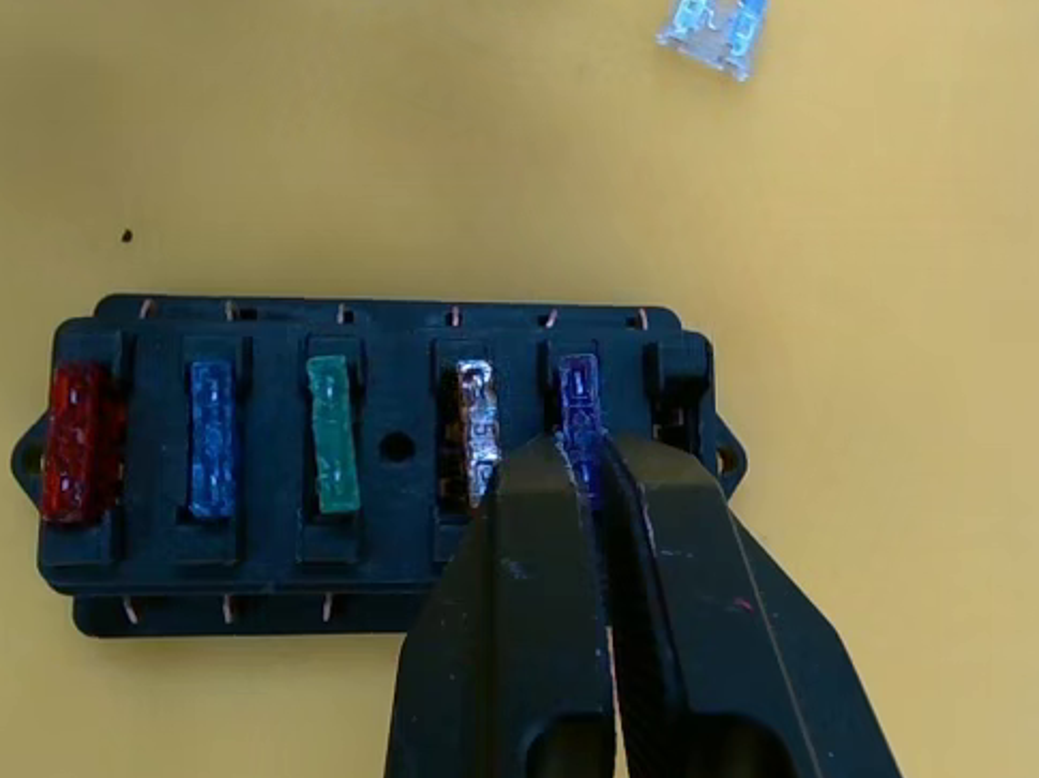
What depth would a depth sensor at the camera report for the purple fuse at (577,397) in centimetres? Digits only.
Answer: 11.5
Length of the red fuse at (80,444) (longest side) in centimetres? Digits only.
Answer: 1.9
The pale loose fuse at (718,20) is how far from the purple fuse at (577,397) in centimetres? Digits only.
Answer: 8.7
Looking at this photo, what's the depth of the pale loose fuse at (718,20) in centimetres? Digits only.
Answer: 15.6
